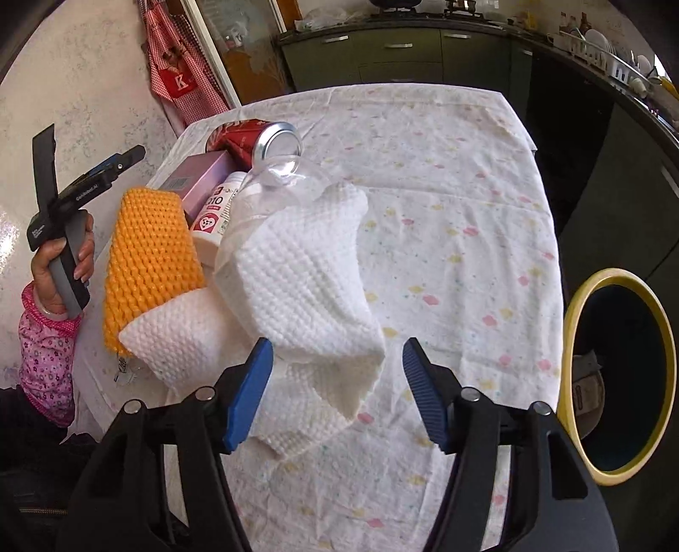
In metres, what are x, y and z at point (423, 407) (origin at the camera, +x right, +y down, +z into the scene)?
(0.032, 0.048, 0.085)

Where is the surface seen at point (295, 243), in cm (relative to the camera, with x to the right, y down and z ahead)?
(-1.7, -1.5, 10.7)

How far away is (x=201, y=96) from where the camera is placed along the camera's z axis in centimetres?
77.5

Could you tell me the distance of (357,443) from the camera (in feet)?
0.41

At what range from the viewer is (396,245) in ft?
0.62

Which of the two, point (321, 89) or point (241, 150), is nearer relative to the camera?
point (241, 150)

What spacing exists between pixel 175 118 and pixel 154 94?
0.17 meters

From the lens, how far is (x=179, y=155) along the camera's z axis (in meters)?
0.41

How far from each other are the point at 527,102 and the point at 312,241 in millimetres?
1427

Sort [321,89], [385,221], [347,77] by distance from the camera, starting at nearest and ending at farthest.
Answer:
[385,221] → [321,89] → [347,77]

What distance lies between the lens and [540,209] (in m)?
0.17

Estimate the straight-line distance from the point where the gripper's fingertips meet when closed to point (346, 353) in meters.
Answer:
0.006

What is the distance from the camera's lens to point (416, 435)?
0.12 metres

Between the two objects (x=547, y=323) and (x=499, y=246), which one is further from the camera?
(x=499, y=246)

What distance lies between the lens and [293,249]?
107 millimetres

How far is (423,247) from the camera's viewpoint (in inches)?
7.16

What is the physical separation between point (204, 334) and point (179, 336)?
0.01m

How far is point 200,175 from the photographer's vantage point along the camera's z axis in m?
0.21

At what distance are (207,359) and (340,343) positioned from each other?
6.8 centimetres

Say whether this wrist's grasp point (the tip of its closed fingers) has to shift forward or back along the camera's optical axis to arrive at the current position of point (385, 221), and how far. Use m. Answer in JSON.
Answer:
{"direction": "forward", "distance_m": 0.073}

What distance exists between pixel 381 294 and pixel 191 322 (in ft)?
0.38

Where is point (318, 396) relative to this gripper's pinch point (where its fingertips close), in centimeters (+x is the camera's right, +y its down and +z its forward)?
(-1.2, 3.4, 1.6)

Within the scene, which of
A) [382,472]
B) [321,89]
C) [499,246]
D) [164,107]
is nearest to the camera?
[382,472]

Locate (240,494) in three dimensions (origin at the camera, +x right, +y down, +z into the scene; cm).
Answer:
(-6.2, 14.0, 11.7)

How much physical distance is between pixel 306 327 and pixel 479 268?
0.410 feet

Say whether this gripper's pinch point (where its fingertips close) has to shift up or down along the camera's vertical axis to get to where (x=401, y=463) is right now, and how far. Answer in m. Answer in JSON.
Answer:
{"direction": "down", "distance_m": 0.065}
